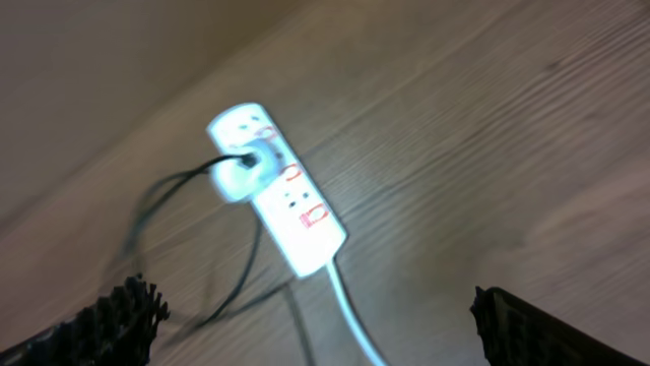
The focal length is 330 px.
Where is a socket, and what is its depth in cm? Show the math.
Pixel: (291, 207)
Opposite edges: (251, 203), (304, 169)
Apparent span = √((304 − 251)² + (203 − 169)²) = 63 px
Physical span ≈ 7.0 cm
Depth = focal length × physical span ÷ apparent span = 330 × 7.0 ÷ 63 = 36.7 cm
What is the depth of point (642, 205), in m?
0.329
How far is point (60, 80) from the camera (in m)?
0.329
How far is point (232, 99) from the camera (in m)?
0.420
